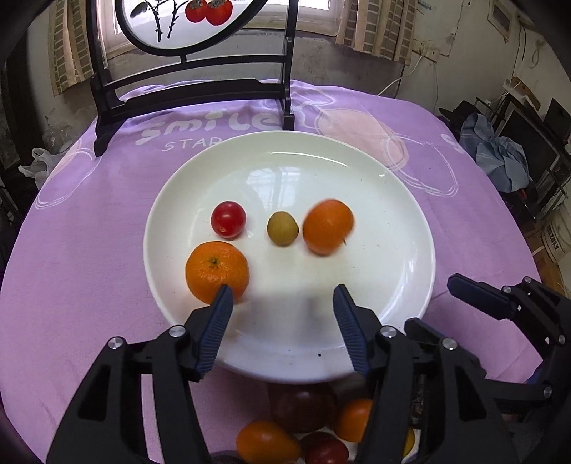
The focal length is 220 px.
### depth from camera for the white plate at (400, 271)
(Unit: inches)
It's roughly 6.9 inches from the lens.

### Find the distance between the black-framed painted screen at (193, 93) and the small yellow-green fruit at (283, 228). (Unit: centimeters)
Roughly 30.8 centimeters in a straight line.

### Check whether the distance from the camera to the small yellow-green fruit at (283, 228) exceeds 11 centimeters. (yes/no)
yes

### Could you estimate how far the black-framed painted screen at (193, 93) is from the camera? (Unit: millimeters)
Its depth is about 297 millimeters.

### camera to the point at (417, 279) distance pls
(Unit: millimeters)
Roughly 158 millimeters.

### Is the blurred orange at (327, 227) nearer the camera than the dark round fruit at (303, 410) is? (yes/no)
no

